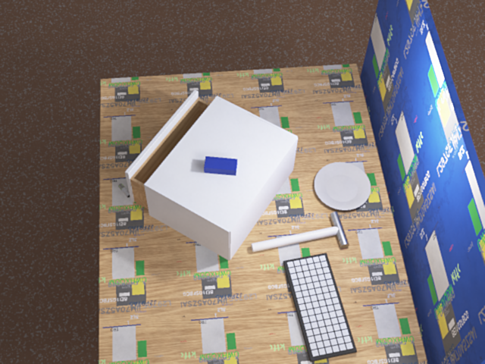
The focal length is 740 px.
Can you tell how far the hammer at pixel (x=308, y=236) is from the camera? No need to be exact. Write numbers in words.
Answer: two hundred fourteen centimetres
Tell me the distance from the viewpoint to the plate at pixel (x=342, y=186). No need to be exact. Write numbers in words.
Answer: two hundred twenty-six centimetres
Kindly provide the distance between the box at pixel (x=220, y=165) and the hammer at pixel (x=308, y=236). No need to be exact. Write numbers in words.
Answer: thirty-three centimetres
